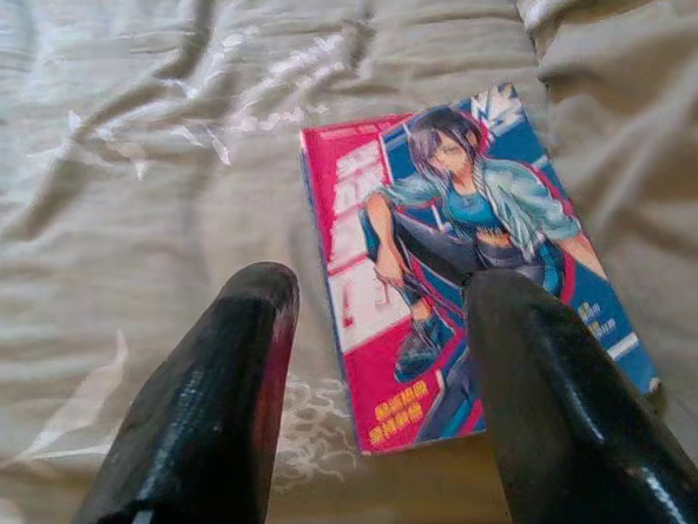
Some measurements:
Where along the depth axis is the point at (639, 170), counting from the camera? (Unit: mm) 217
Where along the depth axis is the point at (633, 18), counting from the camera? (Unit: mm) 238
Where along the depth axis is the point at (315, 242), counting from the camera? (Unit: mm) 288
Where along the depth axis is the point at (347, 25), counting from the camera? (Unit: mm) 384
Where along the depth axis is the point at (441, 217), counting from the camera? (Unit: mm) 281
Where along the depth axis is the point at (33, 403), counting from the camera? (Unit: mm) 251
